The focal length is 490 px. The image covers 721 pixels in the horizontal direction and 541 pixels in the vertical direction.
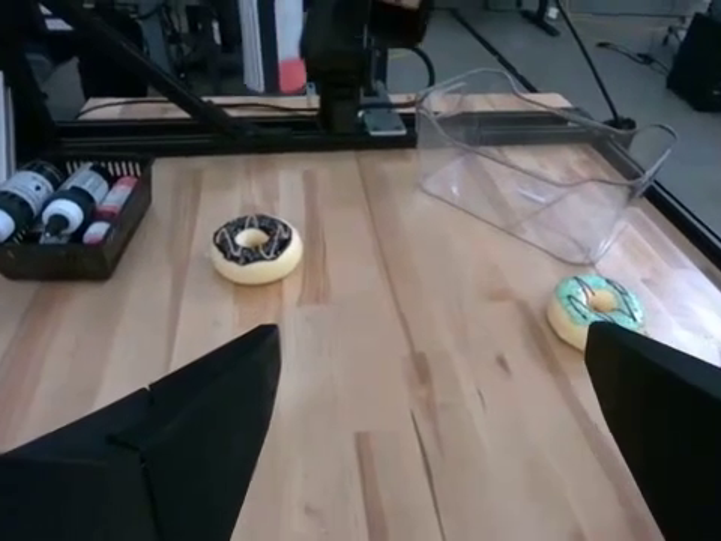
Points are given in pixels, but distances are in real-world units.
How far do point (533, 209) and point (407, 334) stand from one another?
0.194m

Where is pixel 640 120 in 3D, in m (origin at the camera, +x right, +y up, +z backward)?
(1.688, 0.903, -2.802)

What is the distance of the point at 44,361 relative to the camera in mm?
393

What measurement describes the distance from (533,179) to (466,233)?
91 mm

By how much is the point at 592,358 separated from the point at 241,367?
73 millimetres

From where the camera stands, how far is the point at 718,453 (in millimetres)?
66

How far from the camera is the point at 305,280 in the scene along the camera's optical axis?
0.466 metres

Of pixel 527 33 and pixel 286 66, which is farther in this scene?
pixel 527 33

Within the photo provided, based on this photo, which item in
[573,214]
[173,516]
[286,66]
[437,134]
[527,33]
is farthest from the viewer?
[527,33]

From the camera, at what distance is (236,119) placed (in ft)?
2.120

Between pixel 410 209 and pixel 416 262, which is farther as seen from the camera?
pixel 410 209

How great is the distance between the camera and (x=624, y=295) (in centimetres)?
41.0

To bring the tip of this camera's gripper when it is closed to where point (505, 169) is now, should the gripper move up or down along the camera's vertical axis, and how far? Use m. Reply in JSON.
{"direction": "up", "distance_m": 0.122}

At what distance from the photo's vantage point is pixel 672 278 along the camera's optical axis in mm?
473

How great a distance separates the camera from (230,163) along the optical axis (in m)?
0.627

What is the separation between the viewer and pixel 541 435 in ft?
1.128

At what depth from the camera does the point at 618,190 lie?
17.01 inches

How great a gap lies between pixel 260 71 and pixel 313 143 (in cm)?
39.0

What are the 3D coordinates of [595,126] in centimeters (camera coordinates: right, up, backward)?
(33.9, 20.7, -67.8)

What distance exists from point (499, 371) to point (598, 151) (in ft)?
1.474

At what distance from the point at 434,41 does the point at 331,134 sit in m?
3.400

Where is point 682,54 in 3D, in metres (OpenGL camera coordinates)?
(2.155, 1.446, -3.076)

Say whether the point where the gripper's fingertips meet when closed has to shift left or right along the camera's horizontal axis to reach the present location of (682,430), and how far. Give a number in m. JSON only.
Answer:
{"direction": "right", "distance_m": 0.031}

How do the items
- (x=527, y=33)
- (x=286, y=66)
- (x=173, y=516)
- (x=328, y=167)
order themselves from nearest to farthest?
(x=173, y=516)
(x=286, y=66)
(x=328, y=167)
(x=527, y=33)

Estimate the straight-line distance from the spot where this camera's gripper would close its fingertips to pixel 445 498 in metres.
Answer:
0.243

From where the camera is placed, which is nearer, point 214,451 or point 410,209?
point 214,451

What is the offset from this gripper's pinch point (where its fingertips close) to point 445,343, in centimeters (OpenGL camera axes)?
(5.2, -4.3, -30.1)
